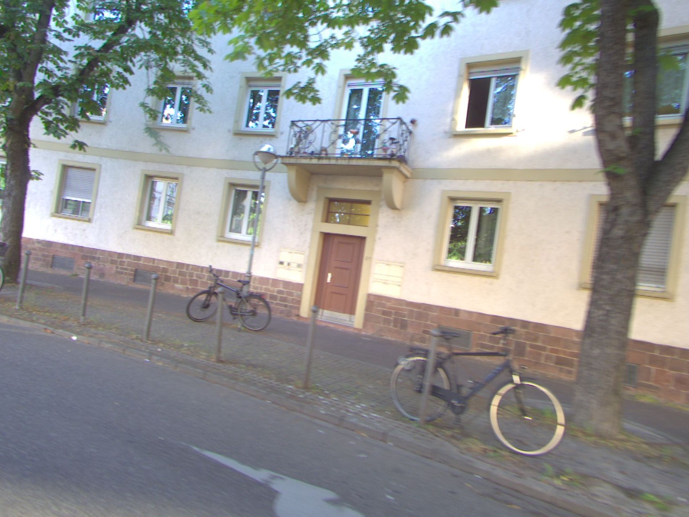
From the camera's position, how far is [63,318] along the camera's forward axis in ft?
24.9

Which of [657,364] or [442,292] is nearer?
[657,364]

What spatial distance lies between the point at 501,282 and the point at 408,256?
7.10 feet

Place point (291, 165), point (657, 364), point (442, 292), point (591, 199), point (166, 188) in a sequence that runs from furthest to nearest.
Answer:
1. point (166, 188)
2. point (291, 165)
3. point (442, 292)
4. point (591, 199)
5. point (657, 364)

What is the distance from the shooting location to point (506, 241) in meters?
9.05

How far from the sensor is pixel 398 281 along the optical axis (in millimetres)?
10135

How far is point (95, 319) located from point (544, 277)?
8690 mm

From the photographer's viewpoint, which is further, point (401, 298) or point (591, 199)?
point (401, 298)

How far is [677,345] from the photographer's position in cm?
726

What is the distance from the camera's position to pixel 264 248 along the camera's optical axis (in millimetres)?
11786

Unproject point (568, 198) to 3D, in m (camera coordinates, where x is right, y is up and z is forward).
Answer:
(4.48, 1.14, 8.50)

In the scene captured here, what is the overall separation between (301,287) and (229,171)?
3.98 meters

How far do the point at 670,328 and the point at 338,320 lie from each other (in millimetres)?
6868

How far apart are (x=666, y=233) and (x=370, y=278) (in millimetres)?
5983

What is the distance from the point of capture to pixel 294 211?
37.9 feet

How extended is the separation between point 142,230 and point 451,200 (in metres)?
9.25

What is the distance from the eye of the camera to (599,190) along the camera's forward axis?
823 cm

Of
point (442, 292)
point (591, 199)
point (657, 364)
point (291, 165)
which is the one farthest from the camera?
point (291, 165)

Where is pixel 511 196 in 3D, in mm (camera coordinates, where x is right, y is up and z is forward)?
(3565, 1266, 9046)

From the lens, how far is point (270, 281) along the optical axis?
38.0ft

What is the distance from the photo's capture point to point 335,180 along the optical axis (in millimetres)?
11149

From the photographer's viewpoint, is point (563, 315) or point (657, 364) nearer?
point (657, 364)

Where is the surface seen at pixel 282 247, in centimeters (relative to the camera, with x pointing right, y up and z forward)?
(-169, 30, 1160)
